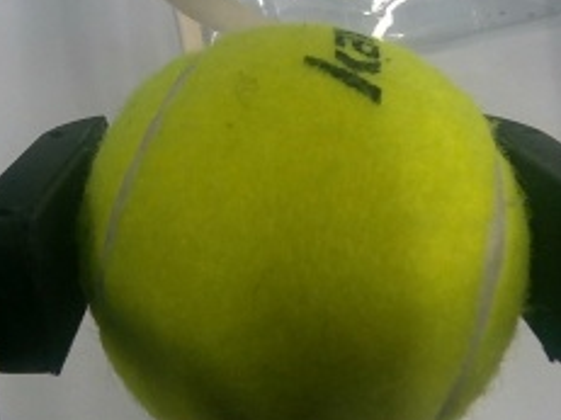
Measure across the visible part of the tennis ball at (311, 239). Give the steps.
True size: about 6.3 cm
Endpoints: (83, 239), (525, 239)
Size in pixels = 525 - 83 = 442 px
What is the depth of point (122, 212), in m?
0.07
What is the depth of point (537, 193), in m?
0.08
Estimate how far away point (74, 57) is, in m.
0.27
